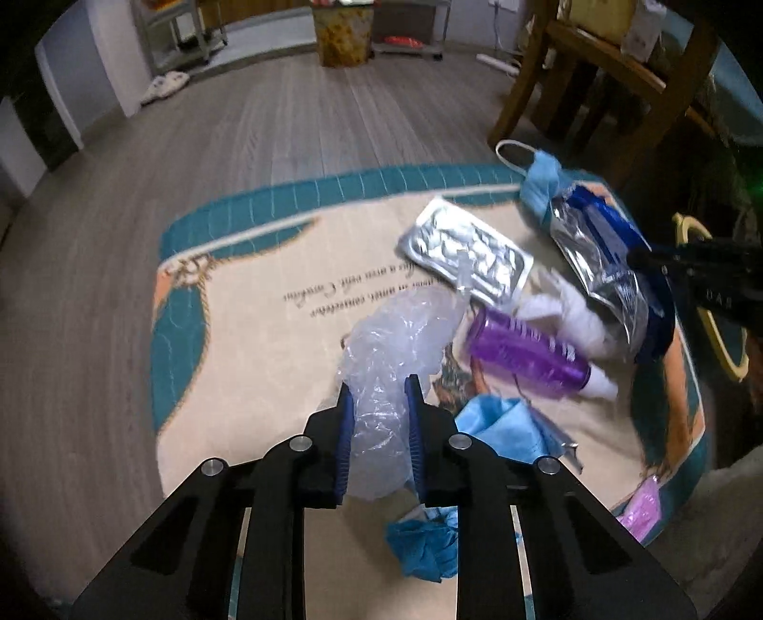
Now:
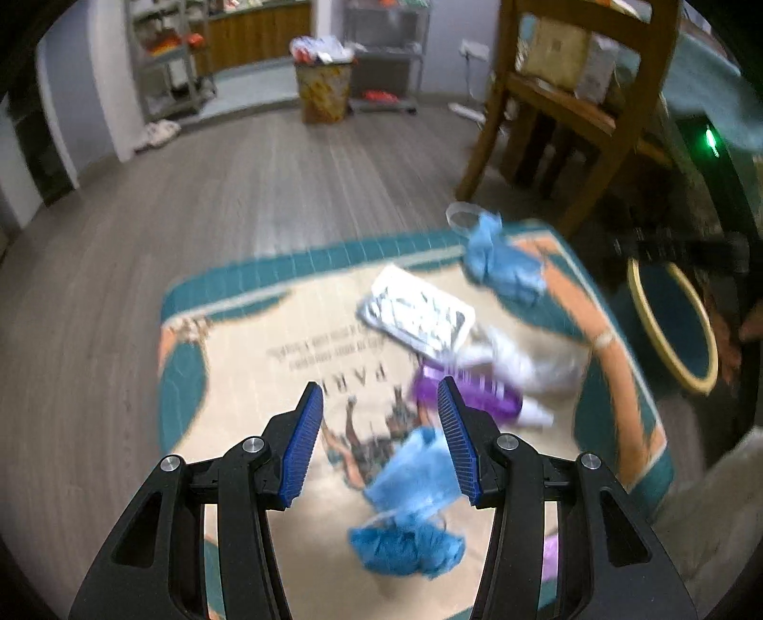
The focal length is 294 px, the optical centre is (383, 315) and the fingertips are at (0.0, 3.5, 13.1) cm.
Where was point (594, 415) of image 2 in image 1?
[648, 392]
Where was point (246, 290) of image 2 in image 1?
[258, 222]
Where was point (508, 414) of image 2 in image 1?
[575, 381]
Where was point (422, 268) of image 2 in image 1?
[472, 202]
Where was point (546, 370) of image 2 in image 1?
[614, 334]
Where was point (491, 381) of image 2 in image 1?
[560, 341]
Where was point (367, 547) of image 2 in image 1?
[409, 551]
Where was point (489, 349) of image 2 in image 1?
[558, 302]
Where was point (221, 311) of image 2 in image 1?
[225, 247]
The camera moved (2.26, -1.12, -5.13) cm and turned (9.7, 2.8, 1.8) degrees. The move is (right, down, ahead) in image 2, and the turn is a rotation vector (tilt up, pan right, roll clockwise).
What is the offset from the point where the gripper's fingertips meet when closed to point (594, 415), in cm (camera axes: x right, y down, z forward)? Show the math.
In image 1: (648, 392)
Lens distortion: too large to triangulate
Estimated depth ~ 22.8 cm
Right of the camera ~ 21.3 cm
Down from the camera ~ 10.1 cm
Offset = (right, down, depth) - fingertips = (21.3, 10.1, 22.8) - (0.0, 3.5, 13.1) = (21.3, 6.6, 9.7) cm
Between the fingers? no
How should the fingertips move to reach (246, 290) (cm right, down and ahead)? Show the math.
In image 1: (258, 222)
Lens distortion: too large to triangulate
Estimated depth ~ 26.9 cm
Right of the camera ~ -13.5 cm
Down from the camera ~ -2.4 cm
Offset = (right, down, depth) - fingertips = (-13.5, -2.4, 26.9) - (0.0, 3.5, 13.1) = (-13.5, -5.9, 13.8) cm
Between the fingers? no
